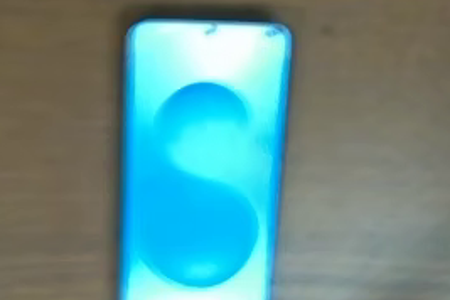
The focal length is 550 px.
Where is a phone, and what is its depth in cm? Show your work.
Position in the image: (208, 68)
Opposite edges: (122, 176), (281, 181)
Size in the image = √((281 − 122)² + (181 − 176)²) = 159 px
True size ≈ 7.6 cm
Distance = focal length × true size / size in the image = 550 × 7.6 / 159 = 26.3 cm
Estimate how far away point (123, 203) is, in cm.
26.2
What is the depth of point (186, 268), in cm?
26.9
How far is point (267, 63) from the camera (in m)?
0.249
